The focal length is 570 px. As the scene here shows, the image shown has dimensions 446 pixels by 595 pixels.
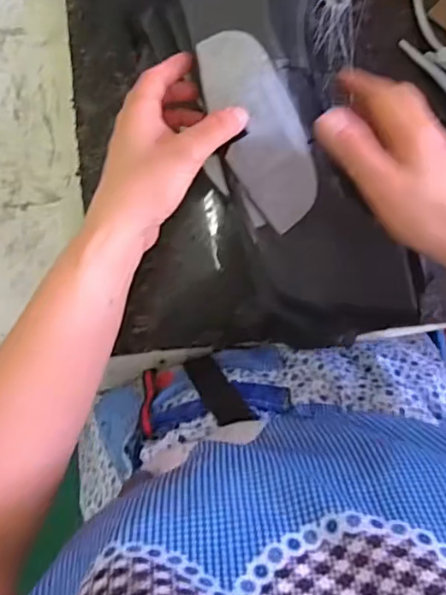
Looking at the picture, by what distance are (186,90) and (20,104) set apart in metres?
0.191

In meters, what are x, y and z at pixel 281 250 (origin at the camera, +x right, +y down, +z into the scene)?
(0.045, -0.039, 0.428)

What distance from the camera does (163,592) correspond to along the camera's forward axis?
0.220 meters

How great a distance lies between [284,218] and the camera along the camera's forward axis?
406 mm

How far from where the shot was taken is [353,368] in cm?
46.9

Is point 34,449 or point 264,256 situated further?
point 264,256

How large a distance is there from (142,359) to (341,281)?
22.5 centimetres

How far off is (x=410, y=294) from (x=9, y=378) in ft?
0.863

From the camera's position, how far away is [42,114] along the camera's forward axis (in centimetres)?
52.3

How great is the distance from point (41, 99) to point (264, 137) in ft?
0.860

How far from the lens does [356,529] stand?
24.3 centimetres

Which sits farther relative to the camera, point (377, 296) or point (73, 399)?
point (377, 296)

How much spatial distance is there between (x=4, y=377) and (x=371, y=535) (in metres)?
0.208

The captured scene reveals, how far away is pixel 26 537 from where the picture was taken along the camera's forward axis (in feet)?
1.134

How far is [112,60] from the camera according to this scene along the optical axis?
48.8cm

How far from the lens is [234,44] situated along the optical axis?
0.366 m

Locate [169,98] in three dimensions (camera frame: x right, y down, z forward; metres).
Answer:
(-0.041, -0.153, 0.413)

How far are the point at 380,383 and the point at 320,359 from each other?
0.169 feet

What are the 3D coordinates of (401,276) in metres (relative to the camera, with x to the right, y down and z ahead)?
(0.128, -0.017, 0.400)

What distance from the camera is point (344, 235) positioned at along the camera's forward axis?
39.8 centimetres
